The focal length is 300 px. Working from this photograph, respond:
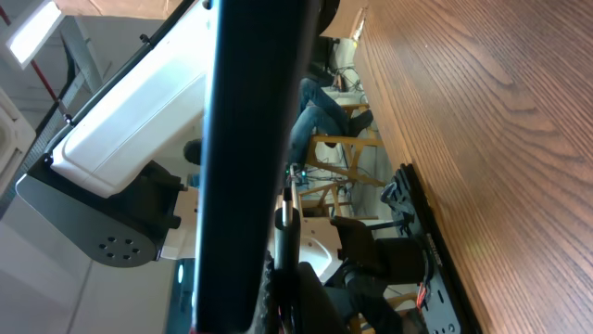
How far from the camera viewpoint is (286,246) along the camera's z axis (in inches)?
3.29

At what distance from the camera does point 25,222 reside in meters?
3.020

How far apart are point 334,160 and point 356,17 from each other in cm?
210.2

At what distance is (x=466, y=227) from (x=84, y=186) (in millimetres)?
406

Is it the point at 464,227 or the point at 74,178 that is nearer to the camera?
the point at 74,178

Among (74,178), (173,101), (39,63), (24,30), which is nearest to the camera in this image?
(173,101)

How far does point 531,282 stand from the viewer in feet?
0.937

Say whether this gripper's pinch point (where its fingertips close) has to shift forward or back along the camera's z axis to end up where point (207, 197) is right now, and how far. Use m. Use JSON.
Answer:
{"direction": "back", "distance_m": 0.059}

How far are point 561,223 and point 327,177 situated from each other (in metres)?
2.228

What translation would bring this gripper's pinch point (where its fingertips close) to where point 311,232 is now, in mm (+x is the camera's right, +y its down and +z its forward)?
(21, 42, 251)

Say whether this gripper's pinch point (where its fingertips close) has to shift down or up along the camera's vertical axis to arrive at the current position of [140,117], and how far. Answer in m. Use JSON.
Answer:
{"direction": "up", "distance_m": 0.068}

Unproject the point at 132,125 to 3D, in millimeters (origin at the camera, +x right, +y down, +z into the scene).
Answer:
(-112, -28, 209)

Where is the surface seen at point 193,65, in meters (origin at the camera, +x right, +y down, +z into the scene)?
(-0.064, -0.063, 0.190)

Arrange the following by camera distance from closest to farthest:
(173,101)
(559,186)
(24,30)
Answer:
(173,101) → (559,186) → (24,30)

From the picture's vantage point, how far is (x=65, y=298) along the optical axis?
10.848 feet

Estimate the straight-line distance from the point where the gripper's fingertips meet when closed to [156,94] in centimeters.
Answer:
16.1

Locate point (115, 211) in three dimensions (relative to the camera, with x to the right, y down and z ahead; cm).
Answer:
(-14.5, 3.8, 24.3)

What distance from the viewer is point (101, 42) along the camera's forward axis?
363.5 cm

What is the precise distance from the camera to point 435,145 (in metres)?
0.435

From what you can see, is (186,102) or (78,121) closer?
(186,102)

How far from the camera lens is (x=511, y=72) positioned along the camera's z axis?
1.020 feet

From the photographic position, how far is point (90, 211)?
232 mm

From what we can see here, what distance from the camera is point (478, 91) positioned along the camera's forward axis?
1.165 ft

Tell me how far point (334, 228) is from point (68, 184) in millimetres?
269

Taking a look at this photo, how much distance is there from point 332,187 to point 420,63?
214.1 cm

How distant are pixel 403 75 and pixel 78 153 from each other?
0.492 meters

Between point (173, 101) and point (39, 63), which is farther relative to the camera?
point (39, 63)
